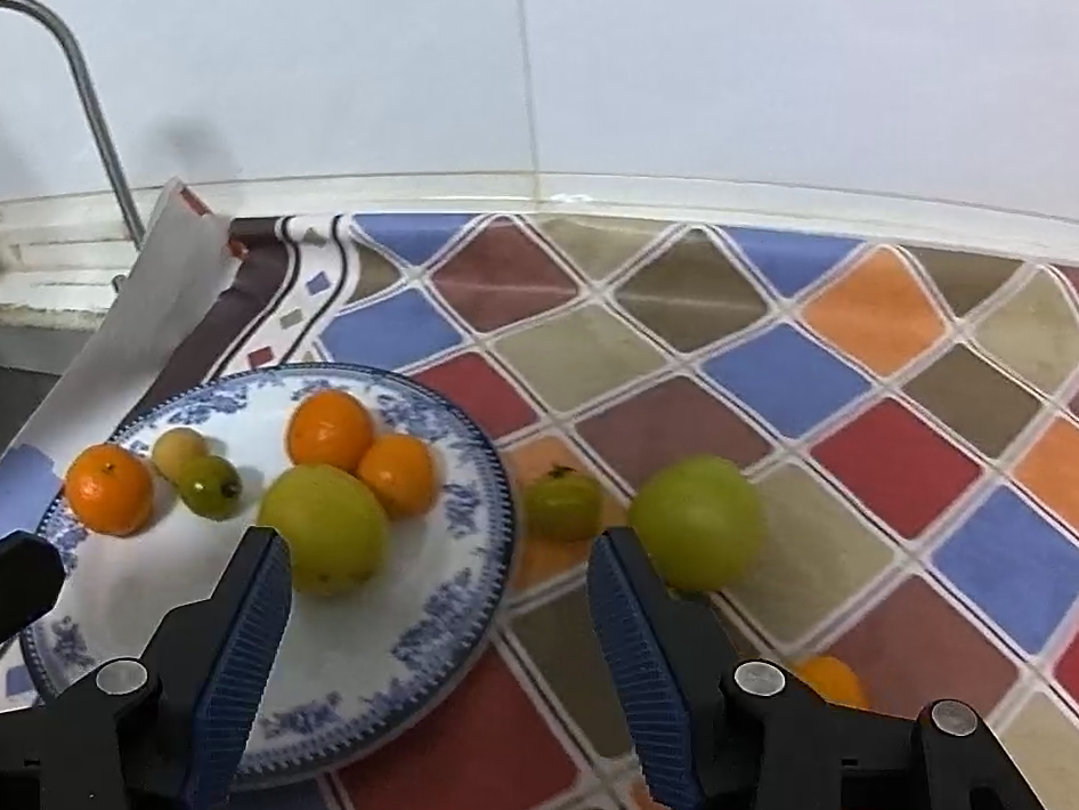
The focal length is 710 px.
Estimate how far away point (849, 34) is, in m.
0.30
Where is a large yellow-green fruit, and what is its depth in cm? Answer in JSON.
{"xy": [323, 529], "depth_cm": 24.1}
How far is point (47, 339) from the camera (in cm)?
49.3
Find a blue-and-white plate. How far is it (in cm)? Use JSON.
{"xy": [429, 650], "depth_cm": 22.9}
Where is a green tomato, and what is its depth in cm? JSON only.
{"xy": [565, 502], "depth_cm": 26.2}
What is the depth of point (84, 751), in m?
0.06
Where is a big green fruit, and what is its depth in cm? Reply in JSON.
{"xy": [697, 520], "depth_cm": 22.2}
